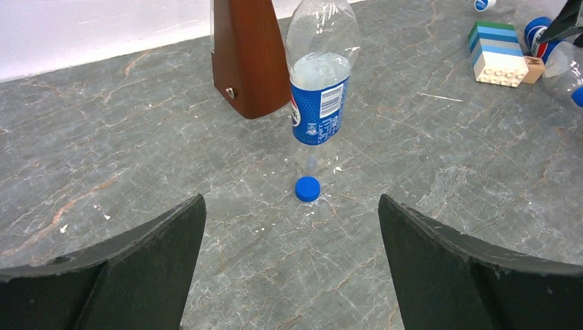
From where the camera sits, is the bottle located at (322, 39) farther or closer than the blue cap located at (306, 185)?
closer
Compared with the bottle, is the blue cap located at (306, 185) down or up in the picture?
down
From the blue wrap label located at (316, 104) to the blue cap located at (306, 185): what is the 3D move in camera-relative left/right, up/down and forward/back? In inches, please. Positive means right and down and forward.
[-0.2, 3.2, 3.2]
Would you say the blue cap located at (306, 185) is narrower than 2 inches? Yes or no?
Yes
